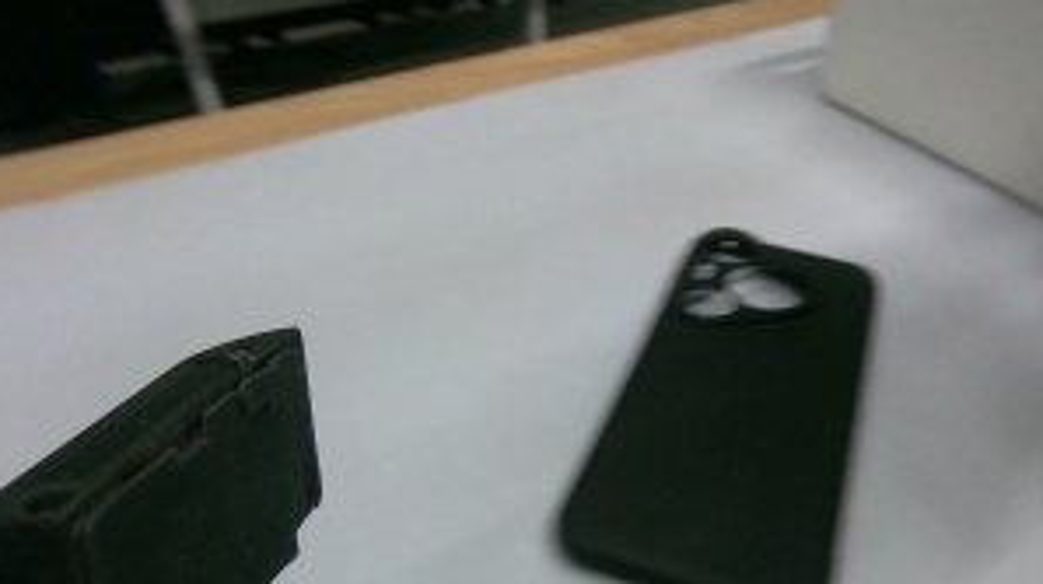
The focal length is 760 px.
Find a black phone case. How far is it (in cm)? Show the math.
Location: (701, 505)
Edge pixels: (627, 382), (844, 460)
Size in pixels = sqrt((844 - 627)^2 + (460 - 382)^2) = 231 px
Real size ≈ 7.2 cm
Distance = focal length * real size / size in pixels = 760 * 7.2 / 231 = 23.7 cm
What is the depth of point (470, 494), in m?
0.229
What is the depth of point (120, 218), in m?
0.331
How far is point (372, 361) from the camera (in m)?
0.270
